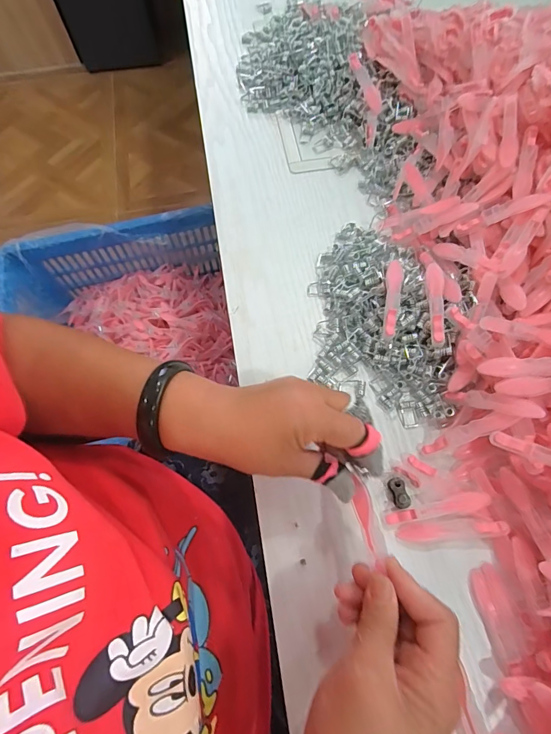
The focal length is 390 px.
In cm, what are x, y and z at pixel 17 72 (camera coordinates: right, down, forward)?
(-113.7, -130.0, 172.4)

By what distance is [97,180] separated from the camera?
4.998 ft

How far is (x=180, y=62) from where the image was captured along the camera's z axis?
1.76m

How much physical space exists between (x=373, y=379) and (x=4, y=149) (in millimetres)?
1917

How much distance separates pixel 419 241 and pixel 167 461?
371 mm

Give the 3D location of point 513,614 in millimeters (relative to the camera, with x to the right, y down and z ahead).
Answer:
(168, 174, 275)

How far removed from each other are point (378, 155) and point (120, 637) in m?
0.51

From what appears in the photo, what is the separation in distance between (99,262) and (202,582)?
818 millimetres

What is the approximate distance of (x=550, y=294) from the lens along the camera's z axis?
325mm

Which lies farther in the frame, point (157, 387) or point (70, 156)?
point (70, 156)

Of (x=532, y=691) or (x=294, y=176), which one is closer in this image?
(x=532, y=691)

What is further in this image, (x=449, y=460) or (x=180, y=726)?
(x=449, y=460)

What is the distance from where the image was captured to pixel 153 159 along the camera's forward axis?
1.54 metres

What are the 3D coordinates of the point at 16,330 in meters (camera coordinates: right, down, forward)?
(-0.197, -0.028, 0.297)

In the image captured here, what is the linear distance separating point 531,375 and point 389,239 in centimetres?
19.7

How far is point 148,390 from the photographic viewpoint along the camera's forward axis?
28.0 cm

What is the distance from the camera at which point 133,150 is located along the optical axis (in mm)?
1574

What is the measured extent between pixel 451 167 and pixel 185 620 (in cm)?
45.5

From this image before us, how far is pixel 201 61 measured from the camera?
54.3 cm

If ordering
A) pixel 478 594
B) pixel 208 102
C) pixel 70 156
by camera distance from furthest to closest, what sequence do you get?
pixel 70 156 → pixel 208 102 → pixel 478 594

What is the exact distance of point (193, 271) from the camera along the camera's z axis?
99.3cm

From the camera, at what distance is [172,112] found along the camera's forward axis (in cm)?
165.3

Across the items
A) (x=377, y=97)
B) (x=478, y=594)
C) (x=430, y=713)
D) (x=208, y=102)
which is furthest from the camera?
(x=208, y=102)
